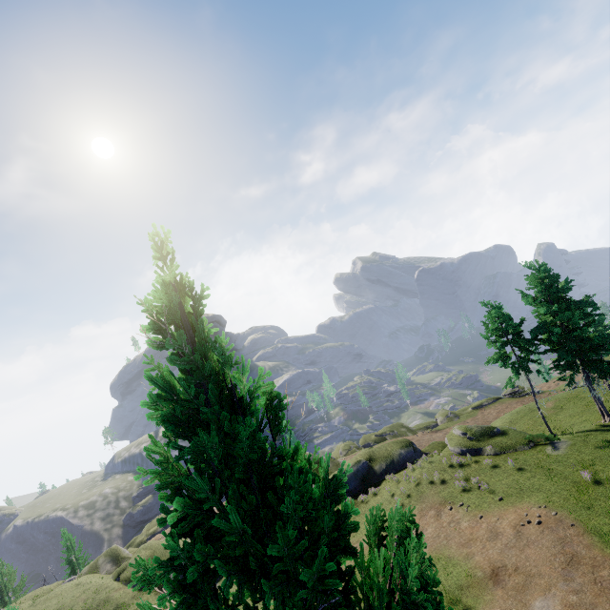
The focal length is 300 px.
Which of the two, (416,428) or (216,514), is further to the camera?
(416,428)

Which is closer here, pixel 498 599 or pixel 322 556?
pixel 322 556

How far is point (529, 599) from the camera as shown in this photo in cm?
1415

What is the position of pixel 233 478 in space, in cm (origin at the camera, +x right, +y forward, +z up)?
(-54, 229, -131)

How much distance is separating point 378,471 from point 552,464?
1580 centimetres

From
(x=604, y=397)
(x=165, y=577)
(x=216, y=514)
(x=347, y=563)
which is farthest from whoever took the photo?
(x=604, y=397)

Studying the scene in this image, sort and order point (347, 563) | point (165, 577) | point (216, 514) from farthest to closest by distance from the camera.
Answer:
1. point (347, 563)
2. point (216, 514)
3. point (165, 577)

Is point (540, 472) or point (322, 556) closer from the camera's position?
point (322, 556)

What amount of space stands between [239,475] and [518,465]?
28460mm

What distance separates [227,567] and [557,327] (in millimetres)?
30246

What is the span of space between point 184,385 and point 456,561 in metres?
23.6

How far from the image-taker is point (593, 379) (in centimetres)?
2227

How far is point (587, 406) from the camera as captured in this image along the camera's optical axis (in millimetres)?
28594

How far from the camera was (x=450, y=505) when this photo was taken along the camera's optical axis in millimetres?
22938

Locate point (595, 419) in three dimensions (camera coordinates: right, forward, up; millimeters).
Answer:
(24086, 25312, -9532)

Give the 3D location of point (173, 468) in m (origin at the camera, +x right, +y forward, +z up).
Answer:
(-1.09, 2.54, -1.36)

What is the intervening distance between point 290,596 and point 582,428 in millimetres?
32955

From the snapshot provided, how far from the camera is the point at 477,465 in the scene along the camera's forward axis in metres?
24.8

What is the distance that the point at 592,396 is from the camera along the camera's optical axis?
24.3m

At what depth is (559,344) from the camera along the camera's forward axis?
25062 millimetres

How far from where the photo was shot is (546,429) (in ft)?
93.2

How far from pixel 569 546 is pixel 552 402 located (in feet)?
71.1

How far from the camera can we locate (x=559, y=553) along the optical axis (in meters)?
15.5
